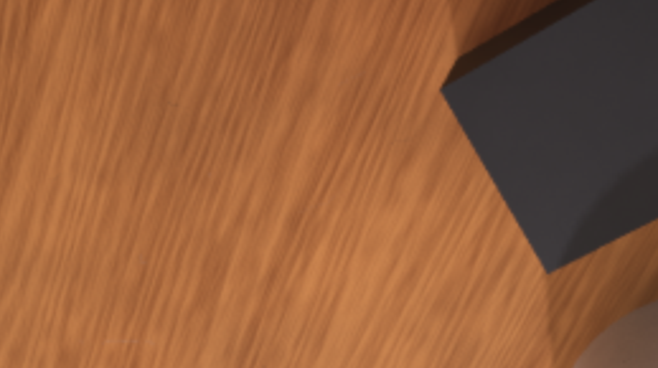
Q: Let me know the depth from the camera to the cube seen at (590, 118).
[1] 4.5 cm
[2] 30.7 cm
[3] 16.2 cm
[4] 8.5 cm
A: 3
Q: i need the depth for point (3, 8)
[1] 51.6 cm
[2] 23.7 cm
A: 2
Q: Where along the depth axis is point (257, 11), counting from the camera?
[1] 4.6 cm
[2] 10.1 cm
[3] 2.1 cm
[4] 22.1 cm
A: 4
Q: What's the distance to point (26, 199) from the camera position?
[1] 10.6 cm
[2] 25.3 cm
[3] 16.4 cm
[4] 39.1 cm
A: 2
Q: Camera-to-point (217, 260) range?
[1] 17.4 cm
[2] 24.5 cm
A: 2
